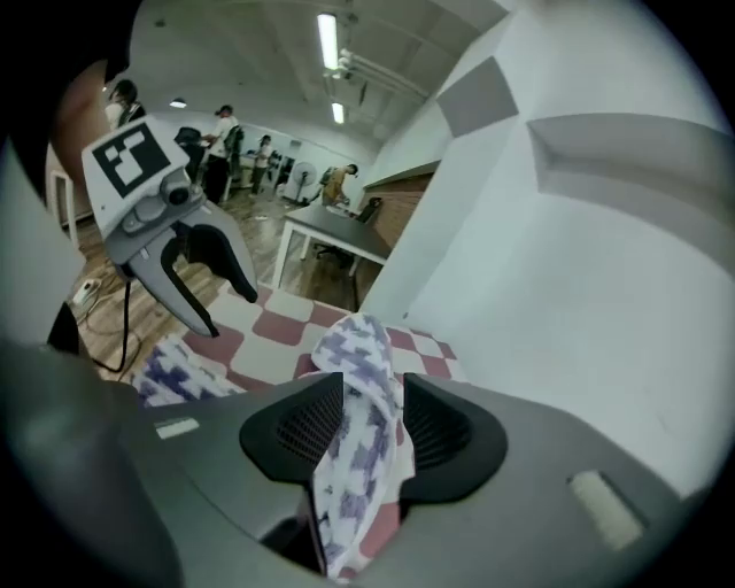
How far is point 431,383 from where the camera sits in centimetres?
8.8

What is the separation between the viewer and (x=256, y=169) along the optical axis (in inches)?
135.03

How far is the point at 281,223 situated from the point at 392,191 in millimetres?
2339

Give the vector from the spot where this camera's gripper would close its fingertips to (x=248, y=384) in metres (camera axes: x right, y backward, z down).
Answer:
(-0.146, -0.072, 0.067)

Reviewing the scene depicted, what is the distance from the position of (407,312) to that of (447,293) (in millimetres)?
141

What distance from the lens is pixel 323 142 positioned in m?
4.072

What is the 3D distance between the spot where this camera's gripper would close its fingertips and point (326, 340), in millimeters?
154

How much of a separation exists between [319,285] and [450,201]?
1.685 m

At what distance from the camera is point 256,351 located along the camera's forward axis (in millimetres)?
221

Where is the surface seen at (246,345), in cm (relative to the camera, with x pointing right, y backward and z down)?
(-18.2, -22.0, 8.3)

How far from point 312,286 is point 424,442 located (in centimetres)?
189.9

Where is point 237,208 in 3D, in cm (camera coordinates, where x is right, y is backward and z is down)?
(-262.5, -277.3, -162.8)

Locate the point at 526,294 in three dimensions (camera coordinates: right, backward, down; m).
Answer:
(0.416, -0.362, 0.013)

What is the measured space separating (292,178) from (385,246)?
4.806 m

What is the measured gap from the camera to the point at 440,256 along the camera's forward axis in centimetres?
47.5

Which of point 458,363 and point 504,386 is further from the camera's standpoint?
point 458,363

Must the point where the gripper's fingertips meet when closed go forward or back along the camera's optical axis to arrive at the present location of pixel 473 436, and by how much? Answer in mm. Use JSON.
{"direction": "back", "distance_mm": 63}

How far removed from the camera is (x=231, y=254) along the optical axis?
0.141 metres

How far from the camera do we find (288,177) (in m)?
4.447

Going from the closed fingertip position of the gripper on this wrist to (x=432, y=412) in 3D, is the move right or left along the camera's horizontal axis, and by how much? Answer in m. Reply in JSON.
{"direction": "right", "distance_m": 0.040}

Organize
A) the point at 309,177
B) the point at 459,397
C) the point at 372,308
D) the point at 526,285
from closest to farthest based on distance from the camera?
the point at 459,397 → the point at 526,285 → the point at 372,308 → the point at 309,177

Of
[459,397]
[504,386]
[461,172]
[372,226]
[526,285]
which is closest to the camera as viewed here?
[459,397]

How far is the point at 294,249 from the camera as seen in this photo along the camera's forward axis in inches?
94.65

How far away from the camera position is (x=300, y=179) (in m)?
4.461

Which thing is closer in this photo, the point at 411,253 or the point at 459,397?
the point at 459,397

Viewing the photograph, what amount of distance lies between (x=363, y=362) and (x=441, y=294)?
38.9 centimetres

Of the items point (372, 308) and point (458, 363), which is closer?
point (458, 363)
